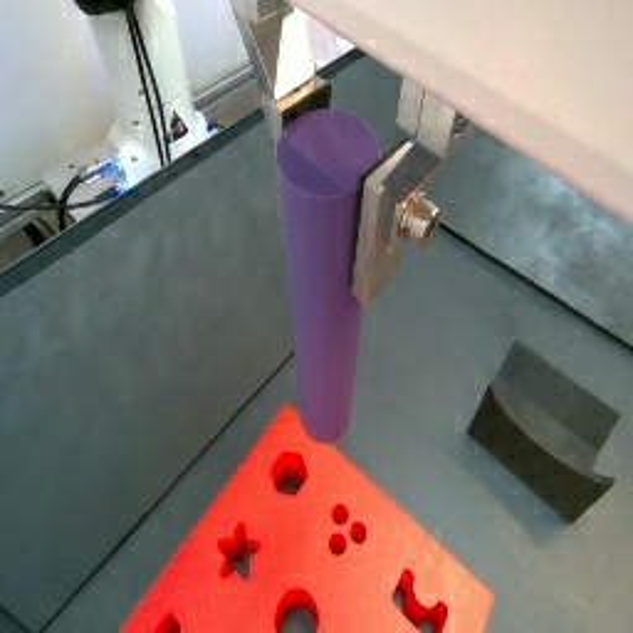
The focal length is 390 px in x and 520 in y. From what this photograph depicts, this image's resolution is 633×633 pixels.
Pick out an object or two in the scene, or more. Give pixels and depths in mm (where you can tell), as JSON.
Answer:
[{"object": "dark fixture", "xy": [545, 429]}, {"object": "orange-red board", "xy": [250, 532], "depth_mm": 348}, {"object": "purple peg", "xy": [320, 285], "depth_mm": 144}]

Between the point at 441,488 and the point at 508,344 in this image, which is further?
the point at 508,344

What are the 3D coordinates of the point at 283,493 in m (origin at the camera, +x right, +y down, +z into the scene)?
(-0.027, 0.135, 0.399)

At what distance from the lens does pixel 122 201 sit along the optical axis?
40.0 cm

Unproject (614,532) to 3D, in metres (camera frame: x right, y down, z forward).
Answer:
(0.312, 0.164, 0.393)

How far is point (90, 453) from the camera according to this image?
37.5cm

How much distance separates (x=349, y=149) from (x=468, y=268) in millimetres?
513

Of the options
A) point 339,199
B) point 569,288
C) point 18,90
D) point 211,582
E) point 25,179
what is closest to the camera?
point 339,199

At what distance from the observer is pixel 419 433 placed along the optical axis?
450 millimetres

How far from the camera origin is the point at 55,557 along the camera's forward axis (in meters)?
0.357

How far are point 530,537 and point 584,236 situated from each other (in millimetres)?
328

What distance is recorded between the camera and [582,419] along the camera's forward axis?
436 millimetres

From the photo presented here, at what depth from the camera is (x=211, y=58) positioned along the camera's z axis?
917mm

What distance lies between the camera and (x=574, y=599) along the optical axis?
0.363 m

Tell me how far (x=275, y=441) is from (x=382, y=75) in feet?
1.478

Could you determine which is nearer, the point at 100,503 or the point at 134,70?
the point at 100,503

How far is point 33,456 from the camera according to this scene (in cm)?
35.0

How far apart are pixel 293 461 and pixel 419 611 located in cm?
15.1
